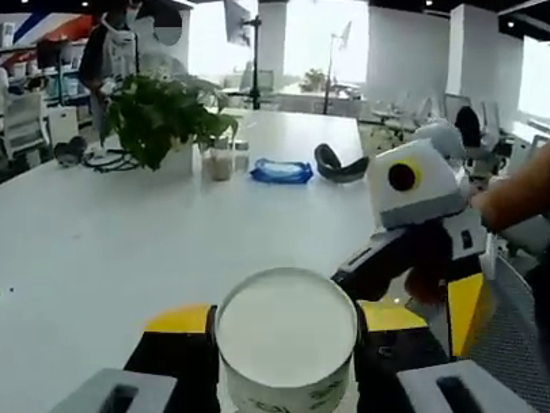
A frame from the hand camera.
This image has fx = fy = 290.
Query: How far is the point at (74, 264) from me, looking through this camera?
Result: Around 43.6 cm
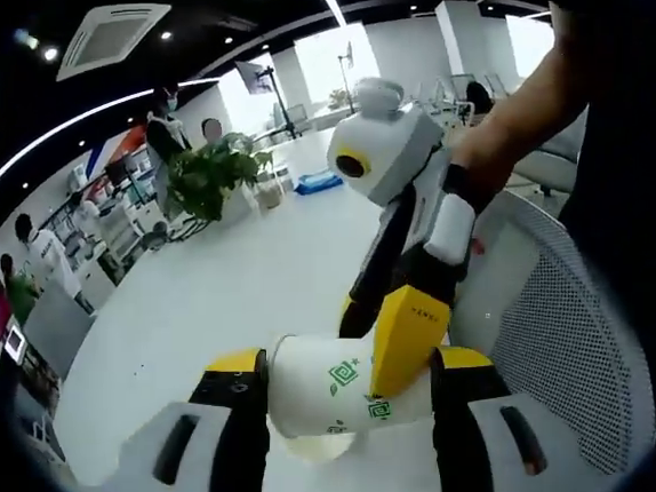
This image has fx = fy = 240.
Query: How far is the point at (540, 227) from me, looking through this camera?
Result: Around 16.7 cm
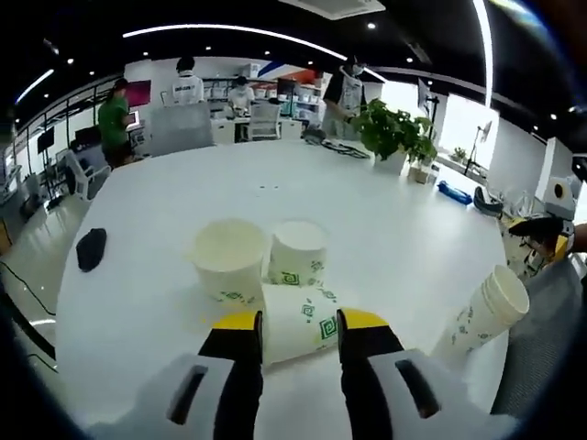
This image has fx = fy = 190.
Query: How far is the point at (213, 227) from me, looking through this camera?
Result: Around 17.4 cm
